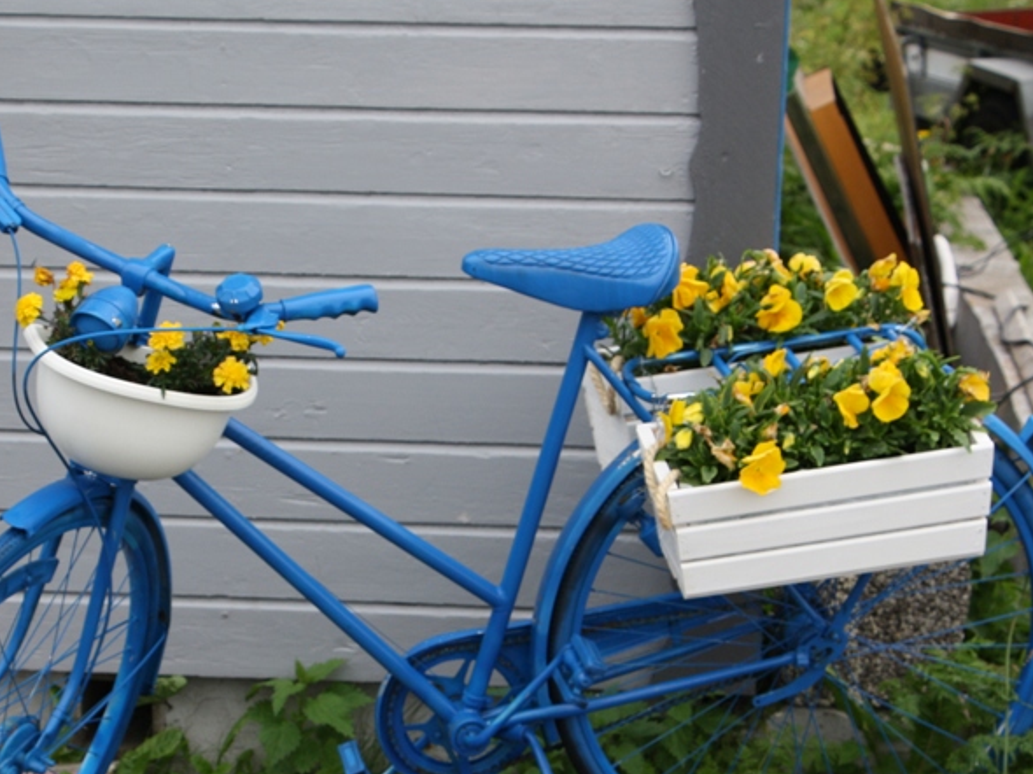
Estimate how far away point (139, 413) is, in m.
2.596
